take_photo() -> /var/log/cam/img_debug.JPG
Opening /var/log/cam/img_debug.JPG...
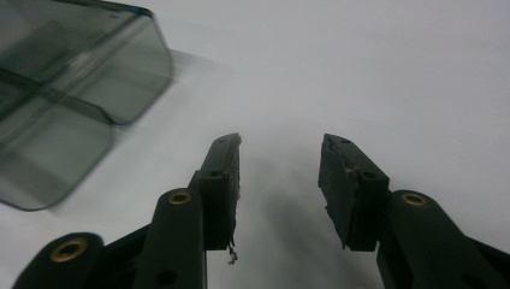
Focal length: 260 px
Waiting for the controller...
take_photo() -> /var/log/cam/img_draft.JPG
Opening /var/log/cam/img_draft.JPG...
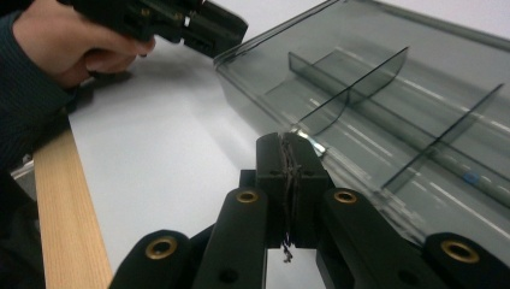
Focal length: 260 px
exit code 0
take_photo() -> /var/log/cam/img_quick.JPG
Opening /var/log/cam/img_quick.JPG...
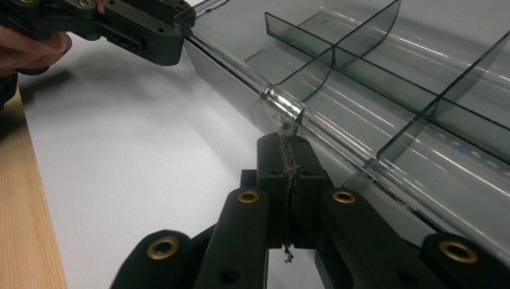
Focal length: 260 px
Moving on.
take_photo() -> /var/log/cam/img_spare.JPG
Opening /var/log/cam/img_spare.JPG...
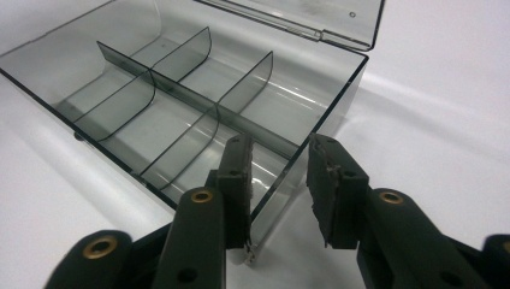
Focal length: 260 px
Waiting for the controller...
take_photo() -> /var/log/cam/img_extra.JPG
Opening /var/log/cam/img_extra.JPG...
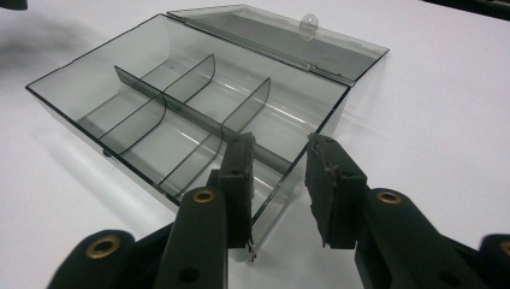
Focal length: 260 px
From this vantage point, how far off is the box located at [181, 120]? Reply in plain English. It's roughly 0.205m from the lens.
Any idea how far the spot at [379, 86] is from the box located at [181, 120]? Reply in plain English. Roughly 0.175m.
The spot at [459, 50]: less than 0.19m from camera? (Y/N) N
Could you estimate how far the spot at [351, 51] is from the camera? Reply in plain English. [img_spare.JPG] 0.145m.
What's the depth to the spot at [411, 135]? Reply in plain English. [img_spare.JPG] Roughly 0.163m from the viewpoint.
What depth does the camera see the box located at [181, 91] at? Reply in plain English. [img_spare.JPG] About 0.166m from the camera.
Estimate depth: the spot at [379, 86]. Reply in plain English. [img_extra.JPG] 0.233m or so.
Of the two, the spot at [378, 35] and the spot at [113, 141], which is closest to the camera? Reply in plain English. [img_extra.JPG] The closer one is the spot at [113, 141].
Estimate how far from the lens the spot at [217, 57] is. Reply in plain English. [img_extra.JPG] It's about 0.224m away.
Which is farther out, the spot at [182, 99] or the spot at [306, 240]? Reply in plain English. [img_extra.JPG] The spot at [182, 99] is the more distant one.
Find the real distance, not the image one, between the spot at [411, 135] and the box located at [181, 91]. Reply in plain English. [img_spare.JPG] Estimated: 0.148m.
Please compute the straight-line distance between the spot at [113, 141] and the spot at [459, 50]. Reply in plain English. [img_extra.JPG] About 0.331m apart.
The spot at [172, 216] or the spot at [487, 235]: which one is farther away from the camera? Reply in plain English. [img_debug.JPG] The spot at [487, 235] is further.
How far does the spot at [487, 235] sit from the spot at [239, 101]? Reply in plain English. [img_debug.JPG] My estimate is 0.138m.
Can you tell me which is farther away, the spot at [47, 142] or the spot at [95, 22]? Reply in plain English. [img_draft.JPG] The spot at [47, 142] is the more distant one.
